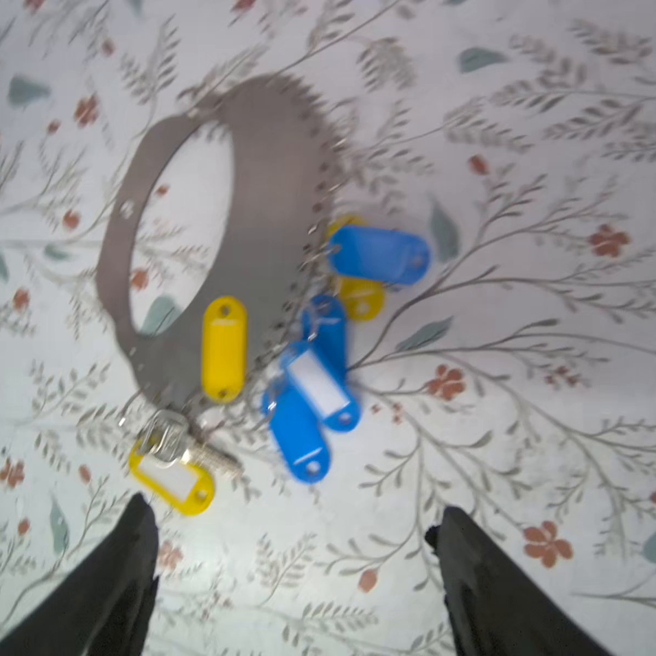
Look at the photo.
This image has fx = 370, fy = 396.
<question>Pulling a string tight with the blue plastic tag located at (326,394) as the anchor and the yellow key tag located at (224,338) as the far end, which way does it stretch in the image, right or left?</question>
<answer>left</answer>
<question>Measured horizontally, which is nearer the right border of the photo: the yellow key tag located at (224,338) or the blue plastic tag located at (326,394)?</question>
<answer>the blue plastic tag</answer>
